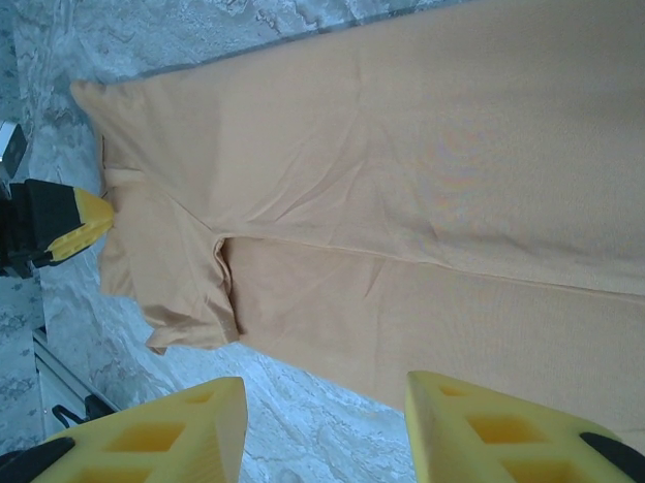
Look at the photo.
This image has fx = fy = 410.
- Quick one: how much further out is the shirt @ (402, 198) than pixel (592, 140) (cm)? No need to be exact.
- 5 cm
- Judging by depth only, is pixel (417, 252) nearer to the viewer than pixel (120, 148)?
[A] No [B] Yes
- [B]
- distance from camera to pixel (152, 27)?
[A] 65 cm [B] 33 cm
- [B]
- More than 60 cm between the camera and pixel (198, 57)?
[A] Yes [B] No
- [B]
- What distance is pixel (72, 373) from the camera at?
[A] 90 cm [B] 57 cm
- [B]
